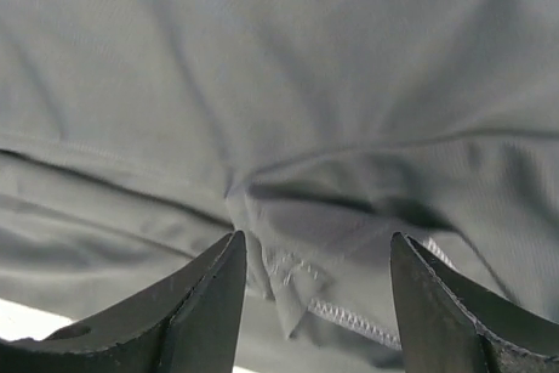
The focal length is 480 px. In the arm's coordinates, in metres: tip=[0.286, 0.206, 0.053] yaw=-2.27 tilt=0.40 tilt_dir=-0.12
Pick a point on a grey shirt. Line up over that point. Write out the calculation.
Grey shirt: at (324, 45)
Going straight down, the gripper lands at: (342, 176)
Error right in the image ≈ -0.008 m
Error up in the image ≈ 0.051 m
Image right, in the arm's axes = (cos(yaw), sin(yaw)) = (cos(-2.27), sin(-2.27)) = (-0.644, -0.765)
Image up, in the arm's axes = (-sin(yaw), cos(yaw)) = (0.765, -0.644)
Move = error right × image right + error up × image up = -0.008 × (-0.644, -0.765) + 0.051 × (0.765, -0.644) = (0.044, -0.027) m
Target = tip + move = (0.286, 0.206) + (0.044, -0.027) = (0.330, 0.179) m
Length of the move = √(0.044² + (-0.027)²) = 0.052 m
Lined up to begin with (within 0.02 m)? 0.052 ≥ 0.02, so no
